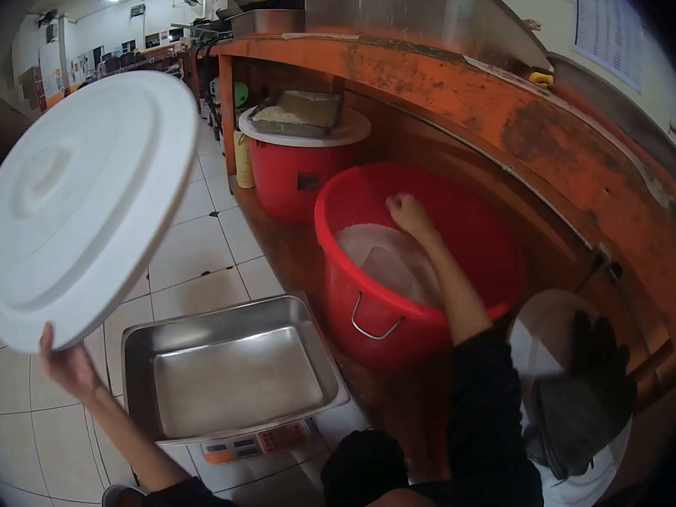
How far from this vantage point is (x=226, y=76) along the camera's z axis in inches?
36.04

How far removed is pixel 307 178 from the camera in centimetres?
91.0

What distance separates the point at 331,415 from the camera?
673 mm

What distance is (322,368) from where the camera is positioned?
0.682 metres

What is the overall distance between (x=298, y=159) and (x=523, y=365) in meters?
0.862

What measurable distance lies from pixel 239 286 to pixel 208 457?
0.664 m

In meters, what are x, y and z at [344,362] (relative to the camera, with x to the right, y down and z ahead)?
(0.022, 0.314, 0.710)

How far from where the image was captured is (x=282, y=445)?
0.562 metres

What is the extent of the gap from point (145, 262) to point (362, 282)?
0.302 metres

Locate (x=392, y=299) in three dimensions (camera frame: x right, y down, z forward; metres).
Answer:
(0.083, 0.070, 0.388)

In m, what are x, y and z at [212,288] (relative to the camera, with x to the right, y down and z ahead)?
(-0.490, 0.139, 0.938)

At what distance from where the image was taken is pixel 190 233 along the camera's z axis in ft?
3.728

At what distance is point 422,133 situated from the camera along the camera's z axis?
1205mm

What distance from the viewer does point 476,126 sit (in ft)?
0.616

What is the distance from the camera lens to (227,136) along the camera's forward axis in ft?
3.542
